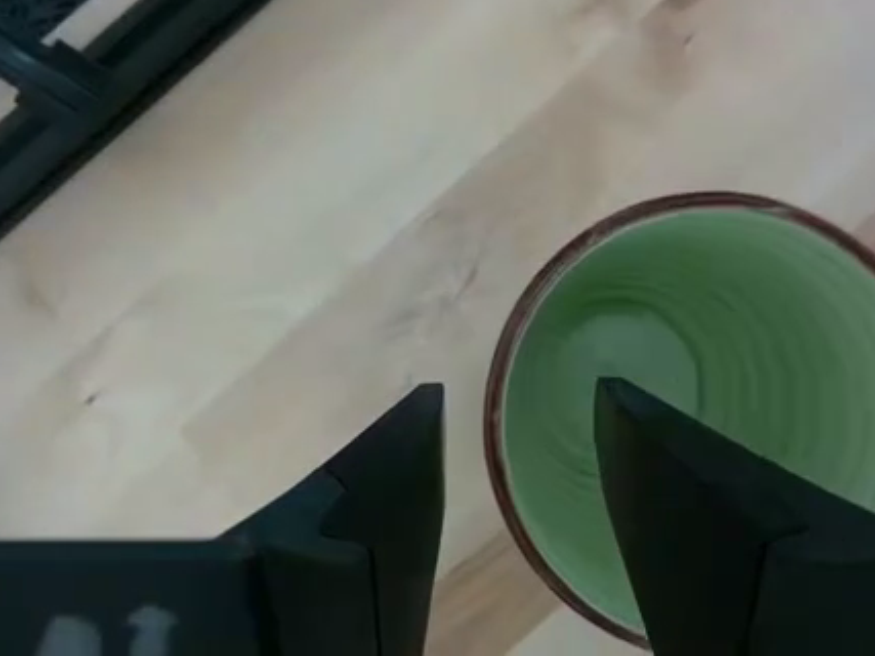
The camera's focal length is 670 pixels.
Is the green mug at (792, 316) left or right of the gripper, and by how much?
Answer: 67 mm to the right.
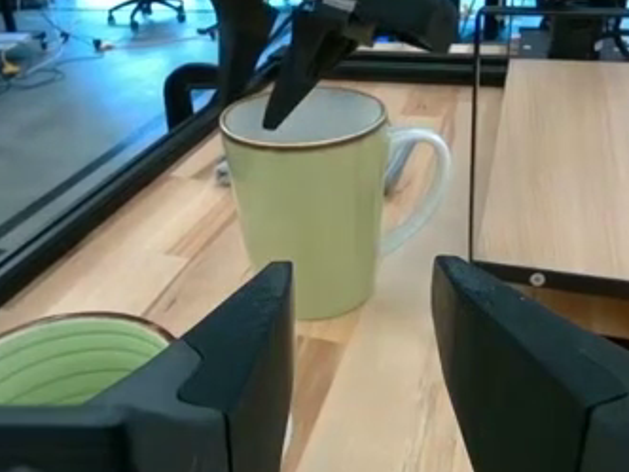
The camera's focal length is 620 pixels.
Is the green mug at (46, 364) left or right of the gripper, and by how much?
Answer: 100 mm to the left.
